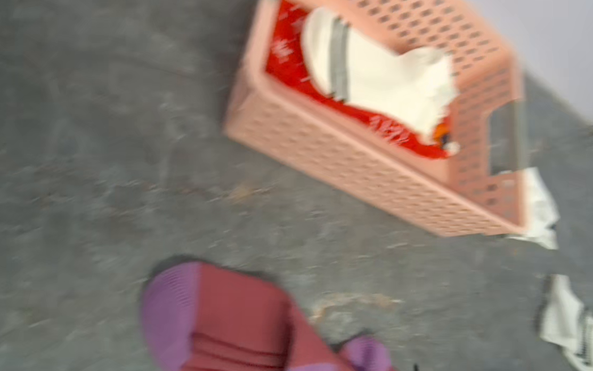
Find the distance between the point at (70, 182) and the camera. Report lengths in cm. Its depth is about 22.4 centimetres.
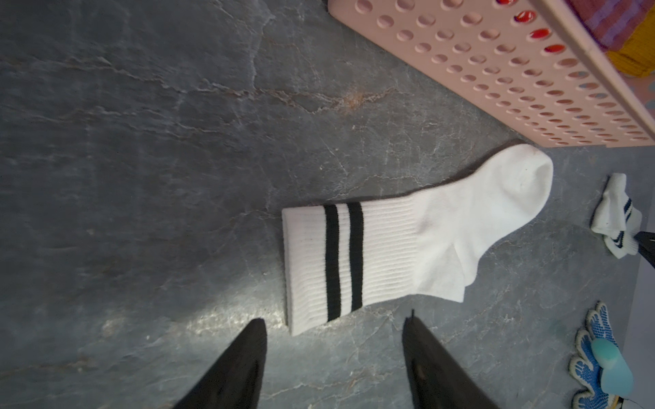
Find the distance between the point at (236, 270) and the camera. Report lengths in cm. Its depth is about 12.8 centimetres.
